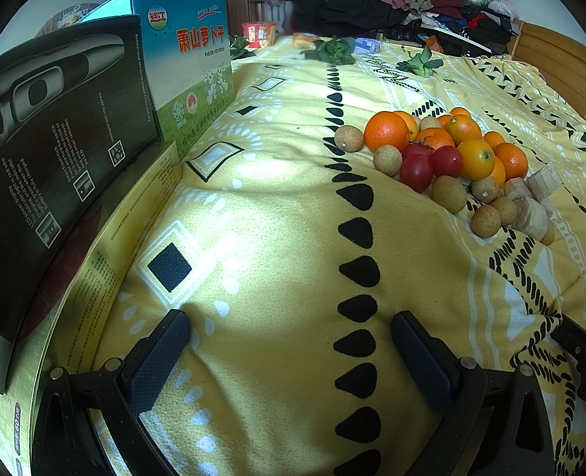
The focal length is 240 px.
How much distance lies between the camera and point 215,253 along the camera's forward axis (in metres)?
0.11

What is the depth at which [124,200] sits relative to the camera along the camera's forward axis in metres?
0.10

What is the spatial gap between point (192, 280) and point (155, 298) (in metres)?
0.02

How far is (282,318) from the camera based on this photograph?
90 millimetres

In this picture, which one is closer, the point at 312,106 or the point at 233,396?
the point at 233,396

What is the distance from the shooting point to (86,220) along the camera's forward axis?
0.286 feet

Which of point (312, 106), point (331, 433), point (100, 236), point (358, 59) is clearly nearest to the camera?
point (331, 433)

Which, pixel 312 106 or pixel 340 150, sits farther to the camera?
pixel 312 106

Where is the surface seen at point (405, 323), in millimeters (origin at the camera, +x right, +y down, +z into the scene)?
(42, 32, 79)

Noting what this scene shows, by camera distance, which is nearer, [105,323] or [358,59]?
[105,323]

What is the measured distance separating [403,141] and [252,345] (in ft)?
0.58

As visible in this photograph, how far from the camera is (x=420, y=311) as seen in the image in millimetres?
88

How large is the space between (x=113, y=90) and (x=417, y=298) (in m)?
0.18

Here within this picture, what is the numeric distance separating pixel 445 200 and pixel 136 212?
0.19 metres

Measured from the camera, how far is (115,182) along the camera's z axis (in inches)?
4.19

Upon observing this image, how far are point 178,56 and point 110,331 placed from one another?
0.20 metres

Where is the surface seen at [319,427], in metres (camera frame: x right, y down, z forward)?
(0.009, 0.064, 0.062)

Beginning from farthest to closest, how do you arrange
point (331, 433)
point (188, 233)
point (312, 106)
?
1. point (312, 106)
2. point (188, 233)
3. point (331, 433)

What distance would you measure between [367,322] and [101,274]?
0.394 feet

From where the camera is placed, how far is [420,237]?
10.7 centimetres

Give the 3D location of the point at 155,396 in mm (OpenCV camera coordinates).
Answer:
(-47, 54, 59)

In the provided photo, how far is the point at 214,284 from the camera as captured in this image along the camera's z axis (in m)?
0.10

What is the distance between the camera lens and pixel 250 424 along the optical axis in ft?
0.21
